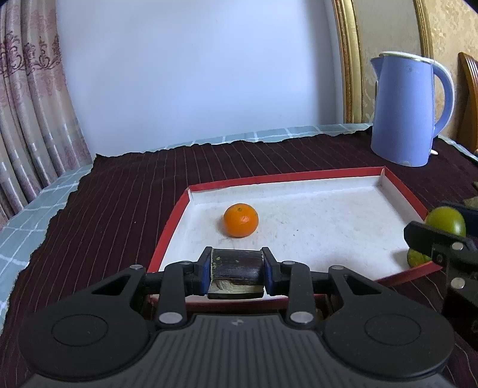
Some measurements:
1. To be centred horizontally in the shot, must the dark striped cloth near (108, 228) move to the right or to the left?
right
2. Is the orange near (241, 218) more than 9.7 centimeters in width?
no
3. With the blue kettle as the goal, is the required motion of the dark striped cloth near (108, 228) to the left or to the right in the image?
right
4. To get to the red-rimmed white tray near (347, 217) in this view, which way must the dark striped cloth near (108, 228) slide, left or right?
right
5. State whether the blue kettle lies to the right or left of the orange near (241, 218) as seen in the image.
right
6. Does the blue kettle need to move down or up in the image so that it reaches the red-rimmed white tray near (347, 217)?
down
